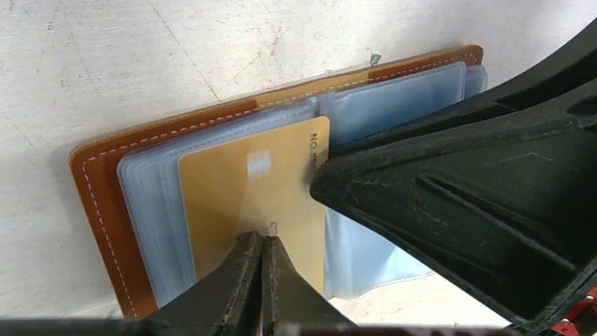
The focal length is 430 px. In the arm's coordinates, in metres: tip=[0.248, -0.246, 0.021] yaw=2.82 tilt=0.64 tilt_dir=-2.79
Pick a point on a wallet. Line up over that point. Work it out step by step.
Wallet: at (372, 98)
Where the gripper would land: (243, 223)
Offset right in the image ~ 0.047 m
Offset up in the image ~ 0.043 m
Image right, in the arm's axes = (cos(yaw), sin(yaw)) = (cos(2.82), sin(2.82)) = (-0.949, 0.316)
Image up, in the arm's axes = (-sin(yaw), cos(yaw)) = (-0.316, -0.949)
Move = offset right * image right + offset up * image up = 0.047 * (-0.949, 0.316) + 0.043 * (-0.316, -0.949) = (-0.058, -0.026) m
New position = tip + move = (0.248, -0.246) + (-0.058, -0.026) = (0.190, -0.272) m
Distance to move = sqrt((-0.058)**2 + (-0.026)**2) = 0.064 m
Lined up before moving (within 0.02 m)? 0.064 >= 0.02, so no
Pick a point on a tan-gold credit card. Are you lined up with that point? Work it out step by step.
Tan-gold credit card: at (245, 178)
Where the gripper would land: (243, 223)
Offset right in the image ~ -0.004 m
Offset up in the image ~ 0.024 m
Image right, in the arm's axes = (cos(yaw), sin(yaw)) = (cos(2.82), sin(2.82)) = (-0.949, 0.316)
Image up, in the arm's axes = (-sin(yaw), cos(yaw)) = (-0.316, -0.949)
Move = offset right * image right + offset up * image up = -0.004 * (-0.949, 0.316) + 0.024 * (-0.316, -0.949) = (-0.004, -0.024) m
New position = tip + move = (0.248, -0.246) + (-0.004, -0.024) = (0.244, -0.270) m
Distance to move = sqrt((-0.004)**2 + (-0.024)**2) = 0.024 m
Lined up (within 0.02 m)? 0.024 >= 0.02, so no
